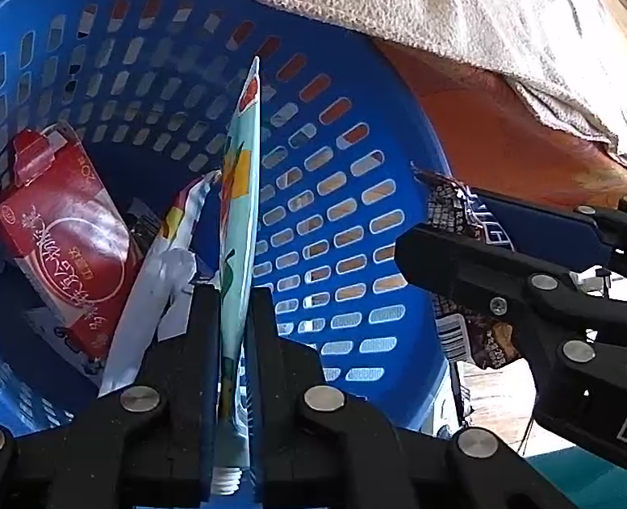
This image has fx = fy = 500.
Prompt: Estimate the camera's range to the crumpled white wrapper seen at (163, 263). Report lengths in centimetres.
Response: around 33.1 centimetres

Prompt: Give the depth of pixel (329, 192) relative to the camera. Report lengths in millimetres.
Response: around 309 millimetres

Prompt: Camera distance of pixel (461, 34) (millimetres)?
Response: around 194 millimetres

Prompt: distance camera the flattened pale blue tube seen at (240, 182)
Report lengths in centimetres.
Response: around 11.3 centimetres

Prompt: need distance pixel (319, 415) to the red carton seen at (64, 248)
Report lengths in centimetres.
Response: around 25.4 centimetres

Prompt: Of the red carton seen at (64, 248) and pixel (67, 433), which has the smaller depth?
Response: pixel (67, 433)

